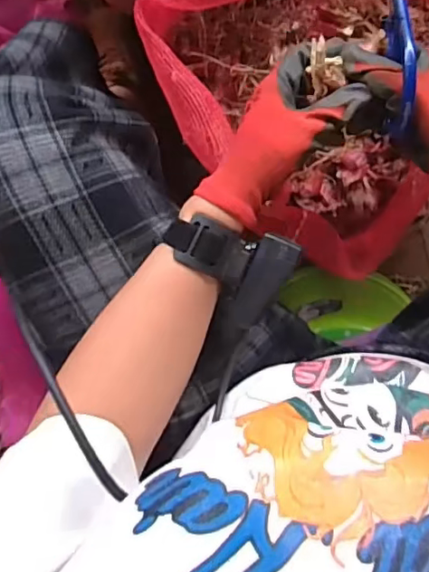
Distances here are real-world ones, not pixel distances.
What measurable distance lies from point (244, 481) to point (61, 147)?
0.26 meters

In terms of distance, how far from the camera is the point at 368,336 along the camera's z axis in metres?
0.59

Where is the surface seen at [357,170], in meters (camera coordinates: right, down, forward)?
(0.148, -0.118, 0.525)

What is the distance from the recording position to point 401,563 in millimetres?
230

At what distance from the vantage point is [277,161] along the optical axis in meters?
0.38

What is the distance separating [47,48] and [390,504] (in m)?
0.51

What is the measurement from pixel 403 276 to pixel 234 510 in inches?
24.81

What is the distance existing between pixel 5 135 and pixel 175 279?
0.16m

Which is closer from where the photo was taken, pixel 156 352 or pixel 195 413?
pixel 156 352

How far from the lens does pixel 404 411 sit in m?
0.34

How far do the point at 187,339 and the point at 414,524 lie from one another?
0.20m

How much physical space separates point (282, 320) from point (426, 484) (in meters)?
0.27

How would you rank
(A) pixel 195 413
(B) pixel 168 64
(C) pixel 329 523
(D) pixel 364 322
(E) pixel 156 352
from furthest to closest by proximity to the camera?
(D) pixel 364 322 → (B) pixel 168 64 → (A) pixel 195 413 → (E) pixel 156 352 → (C) pixel 329 523

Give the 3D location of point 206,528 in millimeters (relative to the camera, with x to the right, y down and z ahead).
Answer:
(0, 95, 254)

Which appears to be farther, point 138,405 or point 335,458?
point 138,405

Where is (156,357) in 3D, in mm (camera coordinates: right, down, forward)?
(-36, 42, 384)

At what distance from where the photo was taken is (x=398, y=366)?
1.256 feet

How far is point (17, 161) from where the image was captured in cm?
39.0

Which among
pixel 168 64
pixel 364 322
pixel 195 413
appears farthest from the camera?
pixel 364 322

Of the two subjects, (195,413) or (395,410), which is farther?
(195,413)

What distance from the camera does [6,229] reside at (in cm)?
40.4

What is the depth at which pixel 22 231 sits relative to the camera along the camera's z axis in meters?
0.40

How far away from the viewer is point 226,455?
0.917 feet
